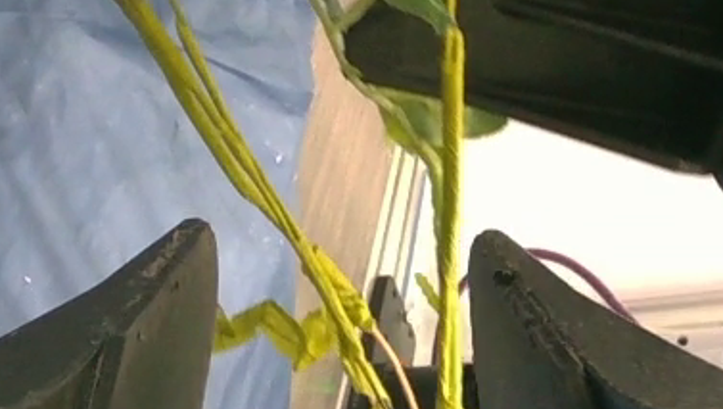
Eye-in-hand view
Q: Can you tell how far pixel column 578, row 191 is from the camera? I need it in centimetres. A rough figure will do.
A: Around 78 cm.
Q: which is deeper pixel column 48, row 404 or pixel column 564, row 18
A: Pixel column 564, row 18.
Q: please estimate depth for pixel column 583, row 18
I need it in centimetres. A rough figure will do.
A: Around 17 cm.
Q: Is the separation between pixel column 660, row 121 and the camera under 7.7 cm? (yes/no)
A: No.
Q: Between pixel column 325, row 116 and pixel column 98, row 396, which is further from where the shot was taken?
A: Pixel column 325, row 116.
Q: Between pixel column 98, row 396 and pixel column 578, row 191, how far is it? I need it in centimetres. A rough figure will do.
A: Around 73 cm.
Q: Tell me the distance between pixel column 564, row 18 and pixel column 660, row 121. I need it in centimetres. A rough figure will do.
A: Around 3 cm.
